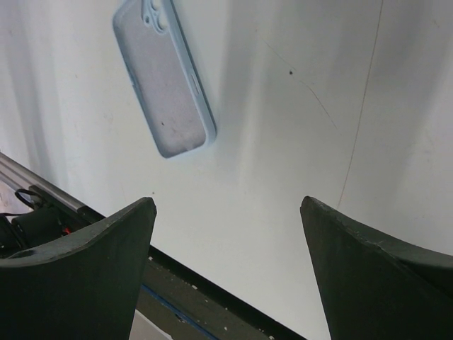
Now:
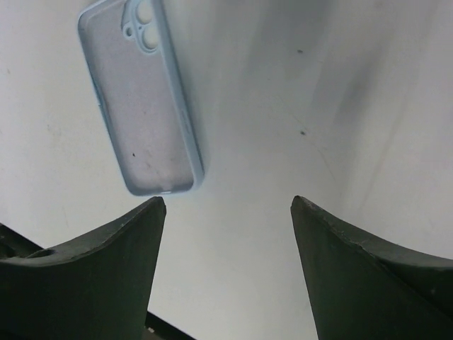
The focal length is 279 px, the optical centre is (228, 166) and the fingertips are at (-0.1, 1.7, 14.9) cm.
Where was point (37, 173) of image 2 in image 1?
[100, 155]
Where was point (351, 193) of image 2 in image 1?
[344, 123]
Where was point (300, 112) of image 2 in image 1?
[286, 53]
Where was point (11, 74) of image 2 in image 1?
[78, 77]
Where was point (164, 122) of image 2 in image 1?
[180, 89]
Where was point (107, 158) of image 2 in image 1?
[144, 131]
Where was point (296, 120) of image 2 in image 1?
[284, 61]
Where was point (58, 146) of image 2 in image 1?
[112, 130]
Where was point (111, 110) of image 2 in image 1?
[143, 88]
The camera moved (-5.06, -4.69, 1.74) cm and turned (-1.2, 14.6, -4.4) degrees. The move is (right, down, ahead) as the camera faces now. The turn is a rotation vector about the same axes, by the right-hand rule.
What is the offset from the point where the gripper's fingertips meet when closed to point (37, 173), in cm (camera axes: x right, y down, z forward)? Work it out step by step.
In image 1: (100, 155)
Lens distortion: small
With the camera's turn undone = (100, 155) rotated by (1.2, -14.6, 4.4) degrees = (2, 132)
Disparity in y = 132 - 173 = -41 px
Pixels from centre = 132 - 166 = -34 px
Depth = (focal length * move down - pixels from centre * move ahead) / disparity = (279 * (-4.69) - (-34) * 1.74) / (-41) = (-1308.51 - (-59.16)) / (-41) = -1249.35 / (-41) = 30.5 cm
Right of the camera = (x - centre x) * depth / focal length = (37 - 228) * 30.5 / 279 = -20.9 cm
Down from the camera = (y - centre y) * depth / focal length = (173 - 166) * 30.5 / 279 = 0.8 cm
From the fingertips = (right, down, depth) - fingertips = (-20.9, 0.8, 30.5) - (-0.1, 1.7, 14.9) = (-20.8, -0.9, 15.6) cm
If I closed now, would that point be between the fingertips? no
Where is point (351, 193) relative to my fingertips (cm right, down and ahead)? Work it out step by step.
In image 1: (344, 123)
Lens distortion: small
With the camera's turn undone = (344, 123) rotated by (1.2, -14.6, 4.4) degrees = (270, 126)
Disparity in x = 270 - 351 = -81 px
Pixels from centre = 270 - 228 = 42 px
Depth = (focal length * move right - pixels from centre * move ahead) / disparity = (279 * (-5.06) - 42 * 1.74) / (-81) = (-1411.74 - 73.08) / (-81) = -1484.82 / (-81) = 18.3 cm
Right of the camera: about 8.2 cm
Down from the camera: about 1.7 cm
From the fingertips = (right, down, depth) - fingertips = (8.2, 1.7, 18.3) - (-0.1, 1.7, 14.9) = (8.3, 0.0, 3.4) cm
If I closed now, would that point be between the fingertips? no
